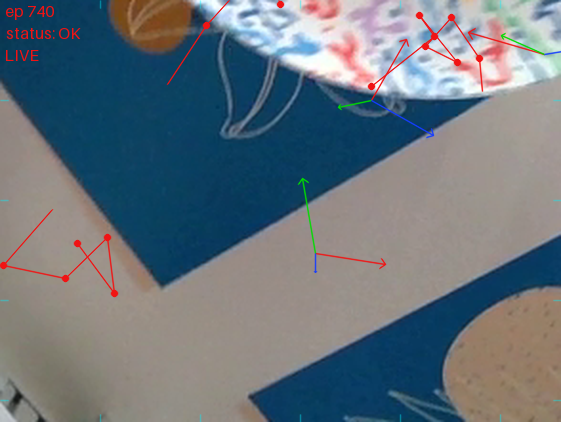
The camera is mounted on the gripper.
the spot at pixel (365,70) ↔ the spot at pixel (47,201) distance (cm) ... 41.7
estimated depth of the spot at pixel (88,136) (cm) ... 57.5
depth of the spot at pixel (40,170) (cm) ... 59.0
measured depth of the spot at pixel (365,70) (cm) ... 24.8
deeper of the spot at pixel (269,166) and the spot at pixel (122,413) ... spot at pixel (122,413)
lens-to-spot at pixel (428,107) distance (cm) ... 55.1
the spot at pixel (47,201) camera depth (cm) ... 60.2
